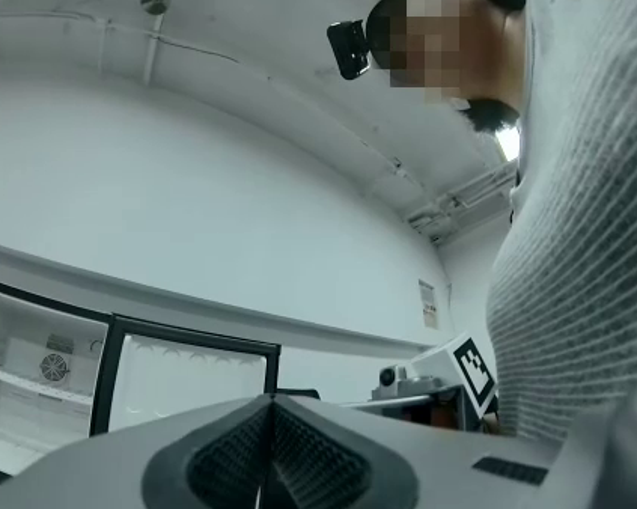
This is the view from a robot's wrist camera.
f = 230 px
Estimate the distance between the camera and the spot at pixel (x=214, y=359).
0.46m
Estimate the distance between the camera and the spot at pixel (x=425, y=307).
2.80m
Estimate the distance between the camera and the spot at pixel (x=413, y=316).
2.51m
Estimate the distance between the camera and the spot at pixel (x=262, y=228).
1.57m
Estimate the distance between the camera and the spot at pixel (x=398, y=142).
2.48m
Estimate the distance between the camera and the spot at pixel (x=315, y=88).
1.93m
Camera distance of the spot at pixel (x=241, y=97)?
1.79m
